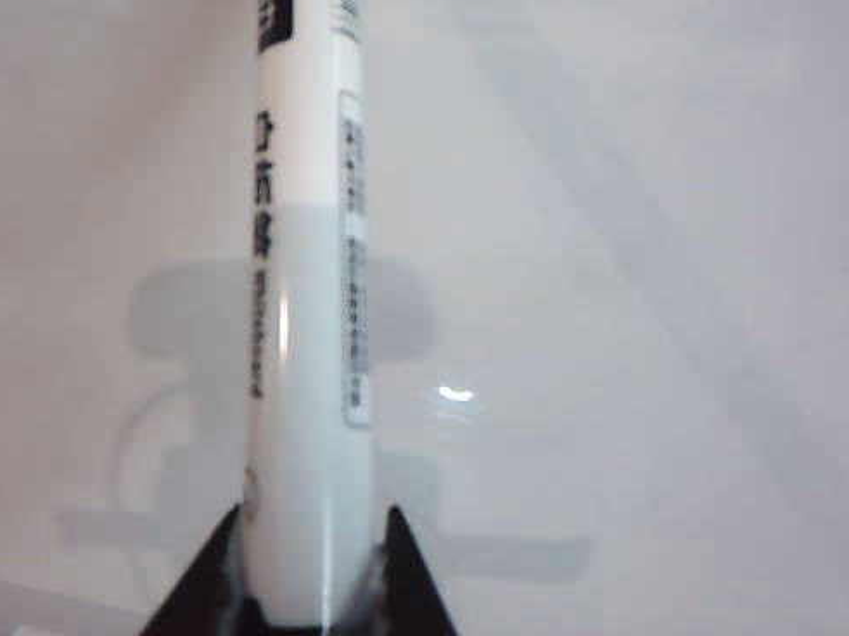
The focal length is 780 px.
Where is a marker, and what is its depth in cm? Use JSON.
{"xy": [306, 541], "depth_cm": 8.5}
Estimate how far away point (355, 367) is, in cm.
9.7
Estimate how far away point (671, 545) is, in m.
0.260
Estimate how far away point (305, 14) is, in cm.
11.1
